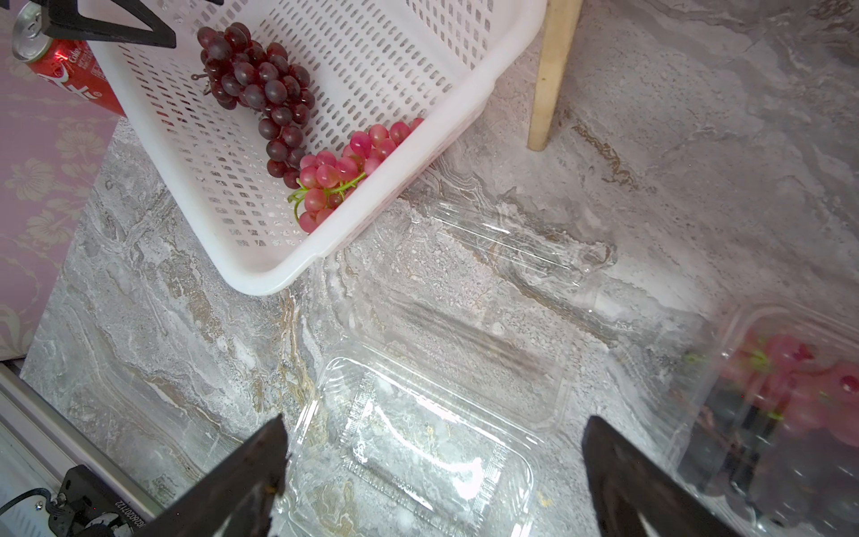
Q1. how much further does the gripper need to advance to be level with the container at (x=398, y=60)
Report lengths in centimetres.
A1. 29.0

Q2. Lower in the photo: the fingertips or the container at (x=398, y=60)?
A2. the fingertips

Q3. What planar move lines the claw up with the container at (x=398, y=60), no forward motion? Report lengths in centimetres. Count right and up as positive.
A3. [-3.4, 12.2]

